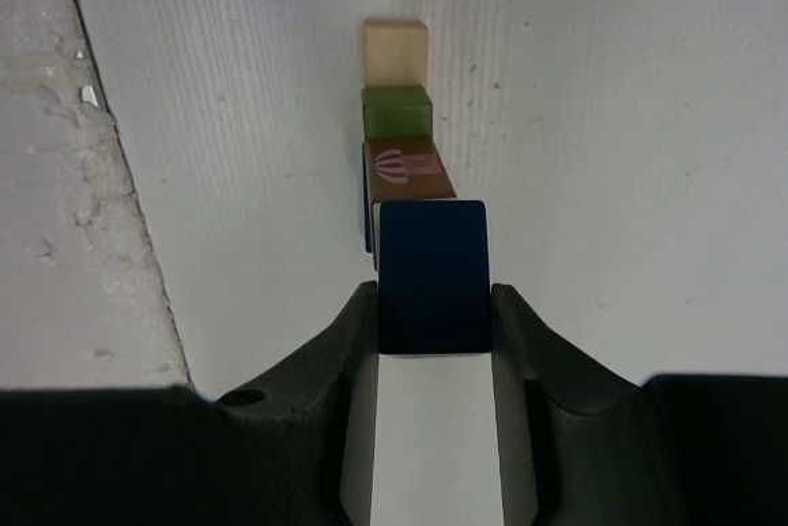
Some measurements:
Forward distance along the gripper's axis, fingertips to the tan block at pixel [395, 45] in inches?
Looking down the gripper's axis, the fingertips are behind the tan block at pixel [395, 45] by 5.3 inches.

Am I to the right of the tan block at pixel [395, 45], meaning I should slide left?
Yes

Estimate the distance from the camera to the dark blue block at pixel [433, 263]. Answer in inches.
The dark blue block at pixel [433, 263] appears at a camera distance of 5.3 inches.

